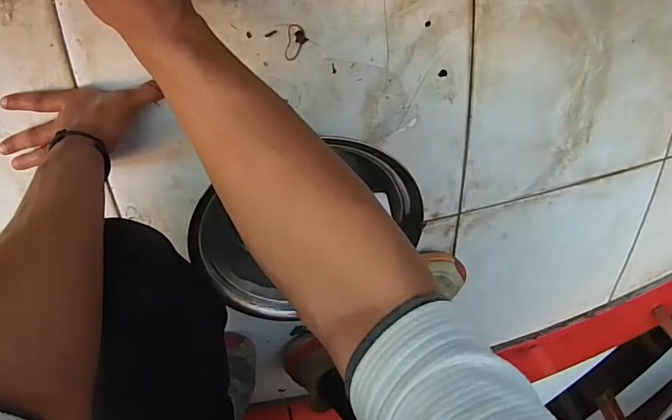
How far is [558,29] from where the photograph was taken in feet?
1.619

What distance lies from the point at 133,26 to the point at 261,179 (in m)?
0.140

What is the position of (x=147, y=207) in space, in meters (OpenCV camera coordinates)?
(-0.206, 0.001, 0.507)

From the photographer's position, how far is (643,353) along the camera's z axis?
1.899 metres

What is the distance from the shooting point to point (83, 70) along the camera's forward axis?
0.401 metres

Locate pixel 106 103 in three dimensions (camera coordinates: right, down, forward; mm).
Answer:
(-196, -88, 376)

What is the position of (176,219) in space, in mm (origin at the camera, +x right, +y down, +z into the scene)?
(-176, 13, 523)

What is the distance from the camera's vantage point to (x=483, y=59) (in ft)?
1.617

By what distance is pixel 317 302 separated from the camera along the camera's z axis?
0.927 feet

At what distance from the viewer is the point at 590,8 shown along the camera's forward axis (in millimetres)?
482

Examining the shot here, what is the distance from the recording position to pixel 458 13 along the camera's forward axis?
0.454 metres

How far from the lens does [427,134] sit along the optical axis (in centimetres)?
53.3

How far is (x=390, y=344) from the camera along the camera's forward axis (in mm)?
249
